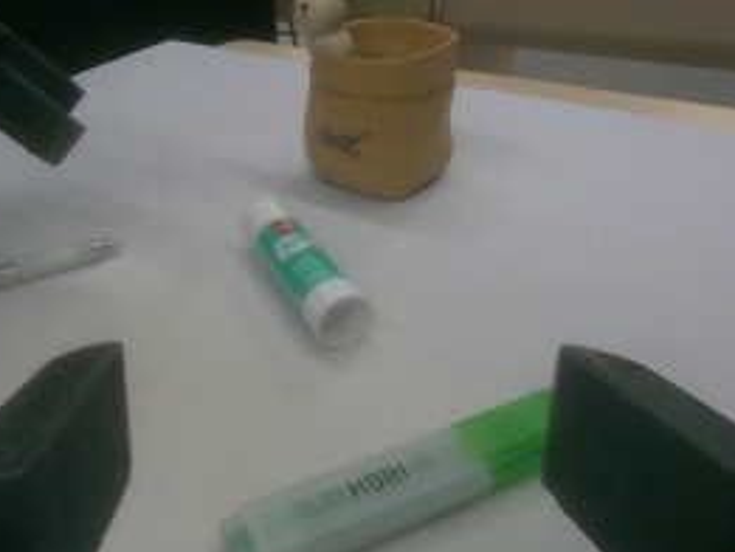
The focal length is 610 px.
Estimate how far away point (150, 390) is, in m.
0.246
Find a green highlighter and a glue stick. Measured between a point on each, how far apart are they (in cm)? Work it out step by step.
Green highlighter: at (333, 513), depth: about 17.6 cm
Glue stick: at (333, 302), depth: about 24.1 cm
Gap across the image: about 6.5 cm
Depth gap = 24.1 - 17.6 = 6.5 cm
Distance = sqrt(gap across the image^2 + depth gap^2) = sqrt(6.5^2 + 6.5^2) = 9.2 cm
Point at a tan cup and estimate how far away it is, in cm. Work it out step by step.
Location: (378, 99)
Opposite edges: (309, 103), (450, 111)
Apparent size = sqrt((450 - 309)^2 + (111 - 103)^2) = 141 px
True size: about 7.6 cm
Distance from the camera = focal length * true size / apparent size = 610 * 7.6 / 141 = 32.9 cm
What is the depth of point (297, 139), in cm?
42.6
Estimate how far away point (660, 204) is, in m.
0.319
